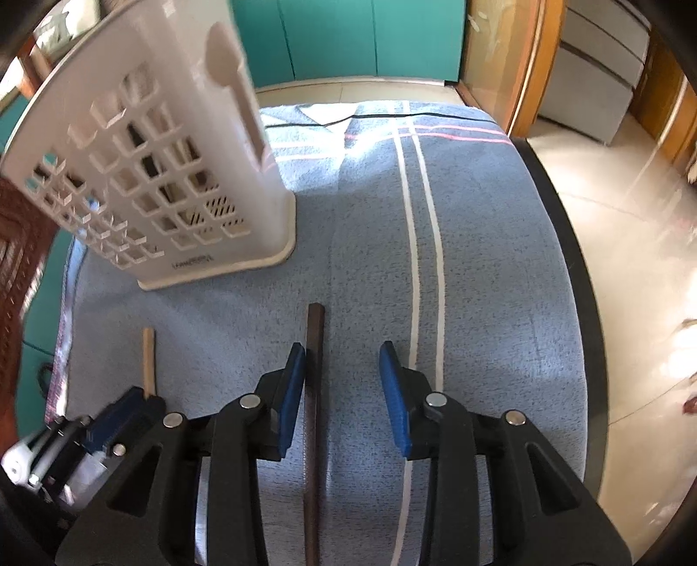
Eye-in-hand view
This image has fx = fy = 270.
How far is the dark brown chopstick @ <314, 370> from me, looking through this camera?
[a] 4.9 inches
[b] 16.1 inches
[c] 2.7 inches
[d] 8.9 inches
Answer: a
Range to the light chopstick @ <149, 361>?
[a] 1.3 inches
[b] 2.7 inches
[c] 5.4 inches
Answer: c
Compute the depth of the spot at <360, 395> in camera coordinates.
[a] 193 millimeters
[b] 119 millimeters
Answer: b
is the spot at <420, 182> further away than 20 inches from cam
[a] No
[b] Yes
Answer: a
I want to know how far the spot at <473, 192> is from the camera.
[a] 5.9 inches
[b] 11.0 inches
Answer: a
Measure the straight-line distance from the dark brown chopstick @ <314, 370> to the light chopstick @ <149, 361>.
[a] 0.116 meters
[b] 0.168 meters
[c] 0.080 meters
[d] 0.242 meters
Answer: a
